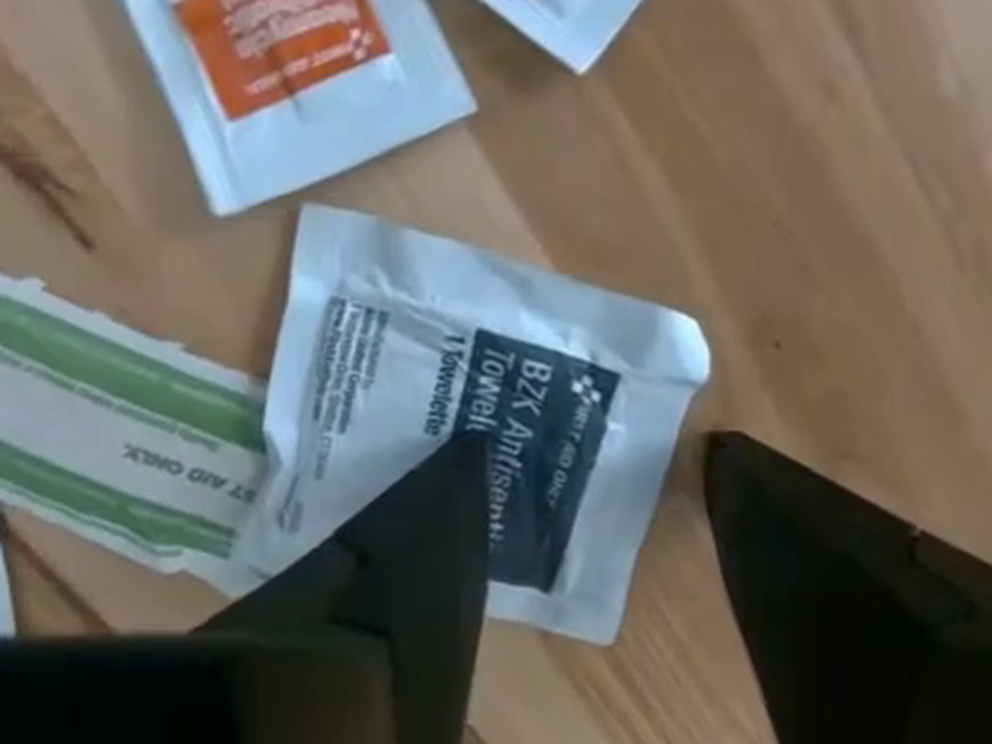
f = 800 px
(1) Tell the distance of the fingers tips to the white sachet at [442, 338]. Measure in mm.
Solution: 33
